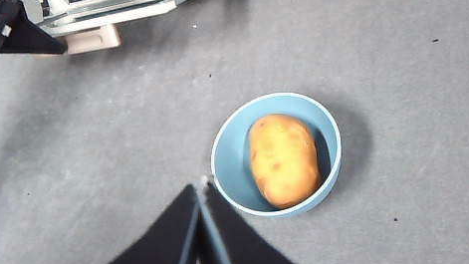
### Can you estimate how long the potato is in millimetres?
83mm

### Give your best guess for how wide the potato is. Use millimetres.
57mm

### Roughly how far is the potato at (285, 168) from the blue bowl at (236, 185) in the actual scene in millimetres?
62mm

